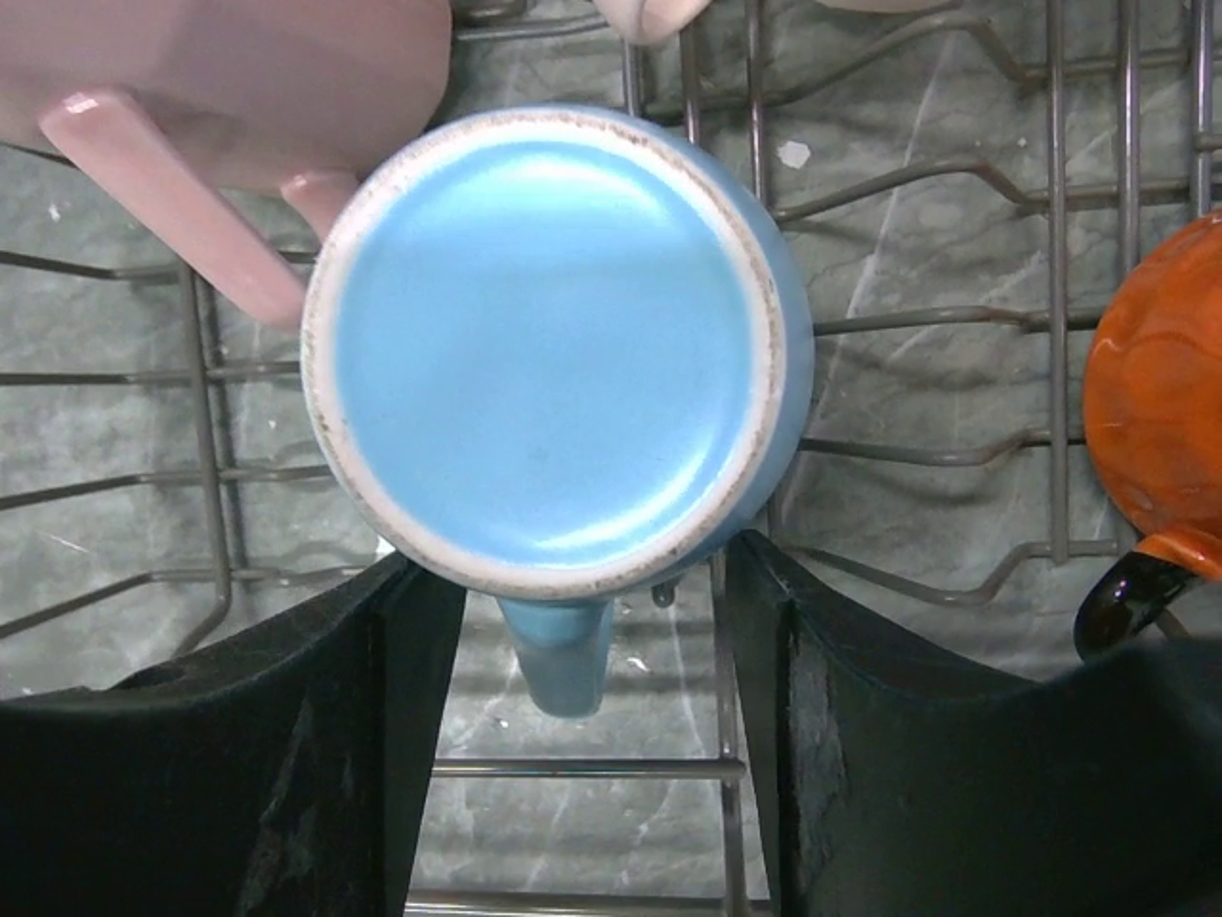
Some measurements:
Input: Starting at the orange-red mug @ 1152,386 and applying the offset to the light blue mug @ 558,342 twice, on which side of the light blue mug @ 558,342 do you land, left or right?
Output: left
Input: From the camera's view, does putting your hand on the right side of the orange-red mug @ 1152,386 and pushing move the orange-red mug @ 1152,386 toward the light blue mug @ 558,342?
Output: yes
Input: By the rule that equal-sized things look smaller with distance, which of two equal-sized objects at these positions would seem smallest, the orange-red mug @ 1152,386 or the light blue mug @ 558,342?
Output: the orange-red mug
